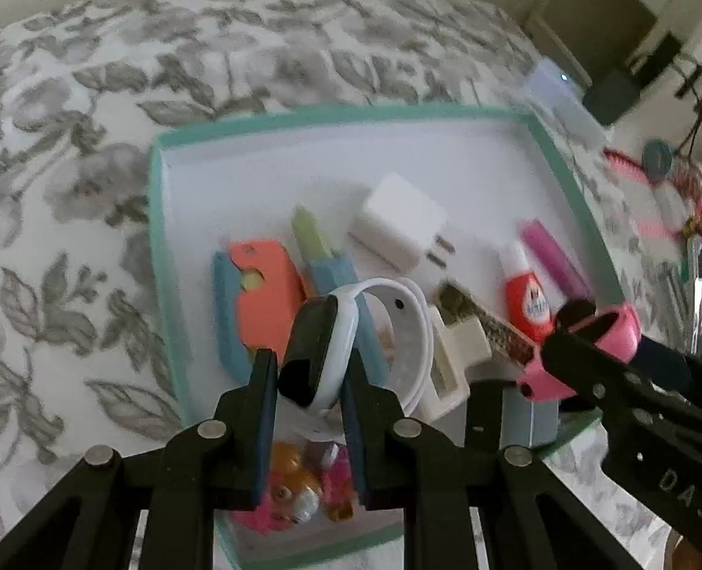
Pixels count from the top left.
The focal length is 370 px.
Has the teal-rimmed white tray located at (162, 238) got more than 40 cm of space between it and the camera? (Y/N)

N.

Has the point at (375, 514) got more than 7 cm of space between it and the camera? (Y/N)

Y.

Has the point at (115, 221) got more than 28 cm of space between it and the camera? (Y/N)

N.

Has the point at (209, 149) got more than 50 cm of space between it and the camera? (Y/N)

N.

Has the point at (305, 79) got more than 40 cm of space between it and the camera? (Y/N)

N.

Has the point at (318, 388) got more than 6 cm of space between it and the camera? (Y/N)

Y.

